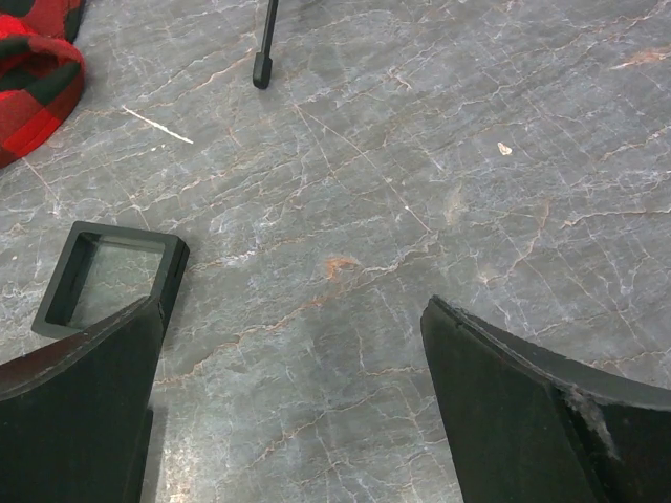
Given the spot at [156, 312] and the spot at [231, 377], return the one closer to the camera.

The spot at [156, 312] is closer.

Given the spot at [547, 424] and the spot at [509, 218], return the one closer to the camera.

The spot at [547, 424] is closer.

Given the spot at [280, 416] and the spot at [527, 21], return the one closer to the camera.

The spot at [280, 416] is closer.

is the spot at [29, 355] further away than 6 inches from cam
True or false?

false

Find the distance between the spot at [547, 424] and the spot at [509, 218]. Answer in inches.

The distance is about 8.0 inches.

